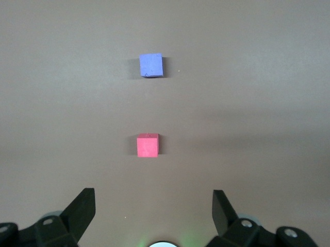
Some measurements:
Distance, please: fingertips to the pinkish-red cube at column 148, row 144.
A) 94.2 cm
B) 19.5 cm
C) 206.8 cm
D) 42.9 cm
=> D
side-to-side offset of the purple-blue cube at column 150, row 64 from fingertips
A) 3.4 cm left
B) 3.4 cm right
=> A
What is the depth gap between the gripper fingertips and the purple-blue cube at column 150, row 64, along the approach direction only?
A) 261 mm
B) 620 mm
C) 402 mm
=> C
